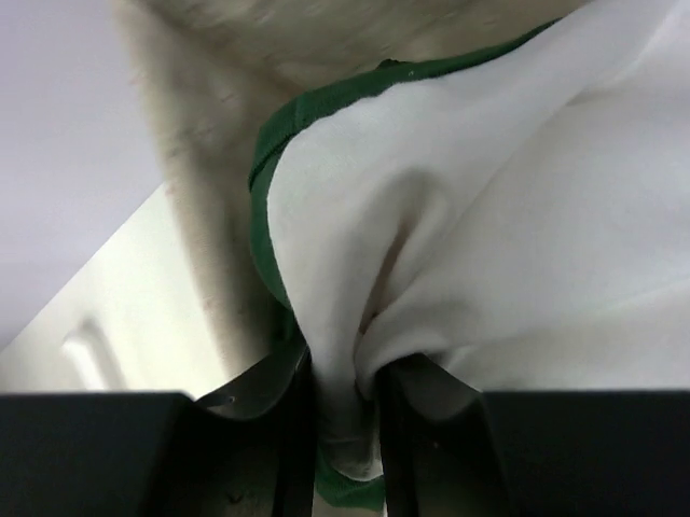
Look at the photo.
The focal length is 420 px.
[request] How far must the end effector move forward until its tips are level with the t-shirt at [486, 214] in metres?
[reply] 0.010 m.
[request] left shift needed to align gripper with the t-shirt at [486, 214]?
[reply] No.
